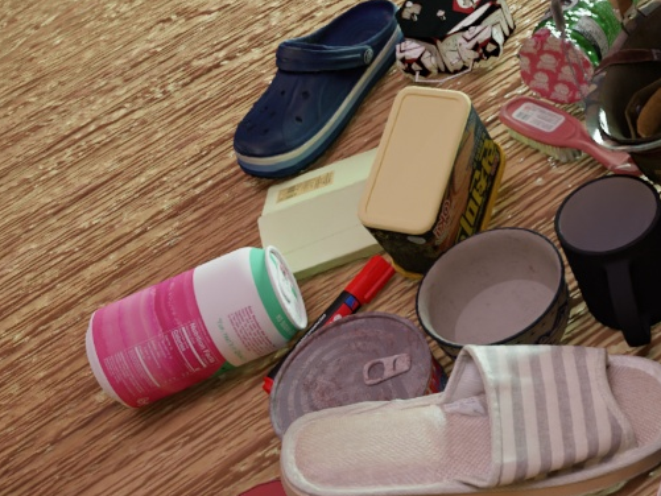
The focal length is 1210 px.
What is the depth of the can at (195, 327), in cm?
99.5
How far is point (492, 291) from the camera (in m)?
0.877
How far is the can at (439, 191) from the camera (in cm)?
97.4
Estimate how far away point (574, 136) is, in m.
1.015
